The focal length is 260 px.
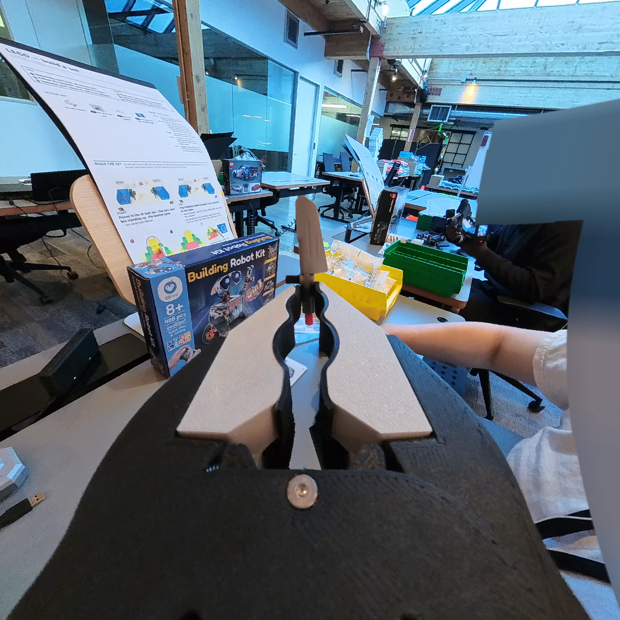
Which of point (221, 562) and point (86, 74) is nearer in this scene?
point (221, 562)

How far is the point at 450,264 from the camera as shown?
41.50 inches

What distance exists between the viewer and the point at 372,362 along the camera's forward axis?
0.084 m

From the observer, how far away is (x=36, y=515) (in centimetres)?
32.1

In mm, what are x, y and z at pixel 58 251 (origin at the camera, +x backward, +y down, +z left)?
(-2452, -552, 2370)

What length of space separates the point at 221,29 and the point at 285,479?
586.9 centimetres

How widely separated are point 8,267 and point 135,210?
213.2cm

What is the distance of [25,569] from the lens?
28.3 cm

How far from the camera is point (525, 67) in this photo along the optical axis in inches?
194.37

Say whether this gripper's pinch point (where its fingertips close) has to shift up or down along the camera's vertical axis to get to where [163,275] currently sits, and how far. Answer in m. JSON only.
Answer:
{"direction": "up", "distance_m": 0.040}

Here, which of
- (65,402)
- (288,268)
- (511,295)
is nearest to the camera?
(65,402)

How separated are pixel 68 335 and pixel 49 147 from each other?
3.230m

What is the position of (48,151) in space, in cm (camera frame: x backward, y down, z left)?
(-321.6, -195.8, 322.8)

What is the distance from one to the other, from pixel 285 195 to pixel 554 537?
9.899 feet

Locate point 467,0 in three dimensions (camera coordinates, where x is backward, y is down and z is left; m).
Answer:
(-4.978, -5.918, -3.007)

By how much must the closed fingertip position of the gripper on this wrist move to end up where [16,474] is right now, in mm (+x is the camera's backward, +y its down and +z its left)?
(-177, 223, 372)

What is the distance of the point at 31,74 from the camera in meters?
0.397

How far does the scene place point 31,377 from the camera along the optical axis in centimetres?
48.4

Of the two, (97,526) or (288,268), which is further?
(288,268)

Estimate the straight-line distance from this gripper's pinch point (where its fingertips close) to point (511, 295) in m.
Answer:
1.310

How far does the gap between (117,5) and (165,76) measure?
688 millimetres

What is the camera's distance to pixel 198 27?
2463mm

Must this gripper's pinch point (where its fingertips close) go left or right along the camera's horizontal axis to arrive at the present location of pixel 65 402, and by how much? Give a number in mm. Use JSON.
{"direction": "left", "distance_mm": 432}

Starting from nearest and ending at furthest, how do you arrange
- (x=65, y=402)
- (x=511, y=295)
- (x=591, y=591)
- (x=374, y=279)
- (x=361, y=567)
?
(x=361, y=567), (x=591, y=591), (x=65, y=402), (x=374, y=279), (x=511, y=295)

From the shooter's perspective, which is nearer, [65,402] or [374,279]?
[65,402]

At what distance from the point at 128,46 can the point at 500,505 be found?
499.7cm

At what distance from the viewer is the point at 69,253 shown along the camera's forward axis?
2.438 meters
